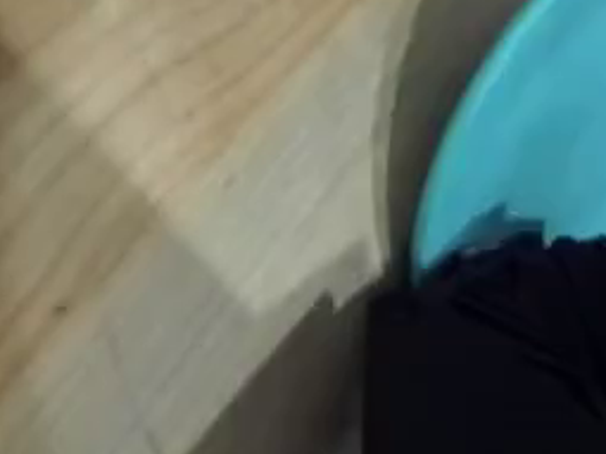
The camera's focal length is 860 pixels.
> how far away is the plate at (590, 65) from the surface at (257, 136)
[cm]
8.5
> closest to cam between the surface at (257, 136) and the surface at (490, 322)?
surface at (257, 136)
> I need to know: is the plate at (590, 65) over 40 centimeters from the camera? (yes/no)
no
> depth check: the surface at (74, 255) vs the surface at (319, 265), which is farther
surface at (319, 265)
> From where this photo was taken, how far away is the surface at (388, 212)? [cm]
16.2
> How far is it from the surface at (490, 322) over to the surface at (319, 265)? [cm]
3.3
> Along the viewing direction, how far away is the surface at (464, 267)? [cm]
17.5
> what depth is the surface at (32, 238) at
[cm]
10.1
